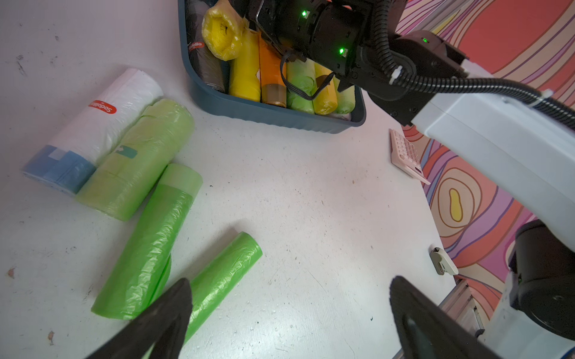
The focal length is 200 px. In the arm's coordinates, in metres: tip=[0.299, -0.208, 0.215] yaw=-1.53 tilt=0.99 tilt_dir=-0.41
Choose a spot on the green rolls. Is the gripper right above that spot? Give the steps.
Green rolls: pixel (223, 277)
Spot straight below the gripper: (207, 274)
Gap right in the image ≈ 0.017 m
Gap up in the image ≈ -0.003 m
Image right, in the arm's axes = (cos(yaw), sin(yaw)) = (cos(-1.53), sin(-1.53)) = (0.041, -0.999)
Image up, in the arm's axes = (-sin(yaw), cos(yaw)) = (0.999, 0.041)
Move = gap right × image right + gap up × image up = 0.017 × (0.041, -0.999) + (-0.003) × (0.999, 0.041) = (-0.002, -0.017) m
New position = tip + move = (0.299, -0.208) + (-0.002, -0.017) = (0.297, -0.225) m
Length of the move = √((-0.002)² + (-0.017)²) = 0.017 m
Lined up (within 0.02 m)? 0.017 < 0.02, so yes
